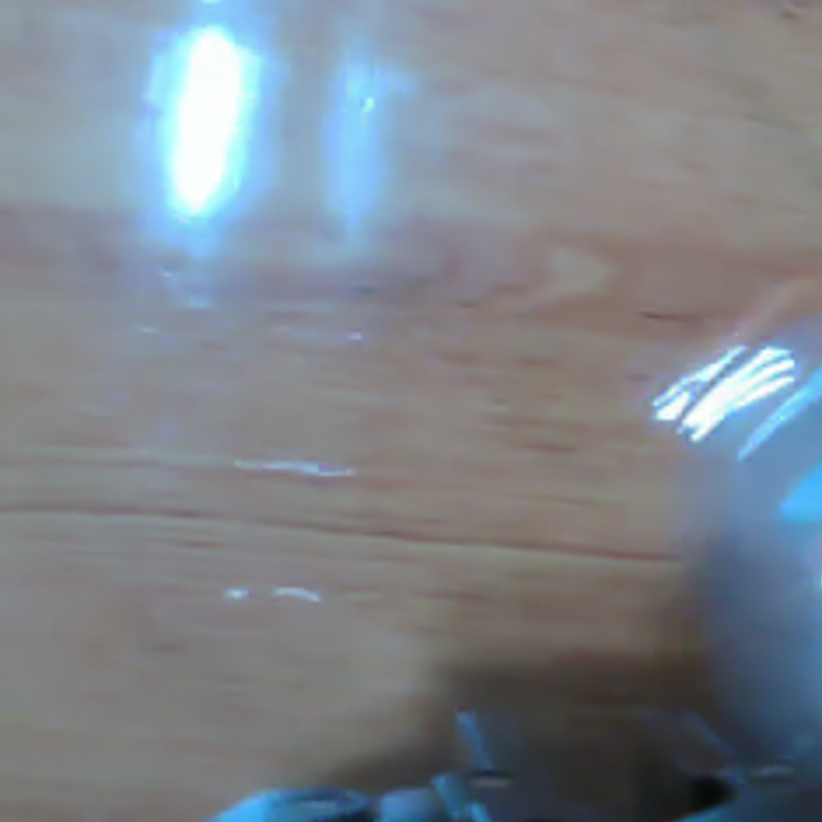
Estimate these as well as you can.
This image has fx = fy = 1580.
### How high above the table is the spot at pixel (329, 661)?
Approx. 0 mm.

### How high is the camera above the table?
Approx. 400 mm.

